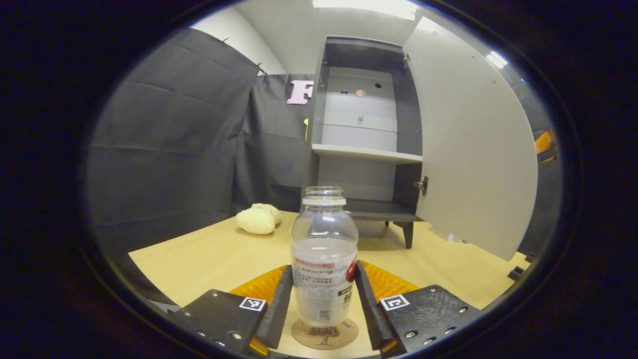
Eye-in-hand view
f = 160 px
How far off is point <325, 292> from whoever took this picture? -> 99 mm
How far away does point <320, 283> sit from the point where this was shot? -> 100 mm
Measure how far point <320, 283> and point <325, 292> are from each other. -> 12 mm
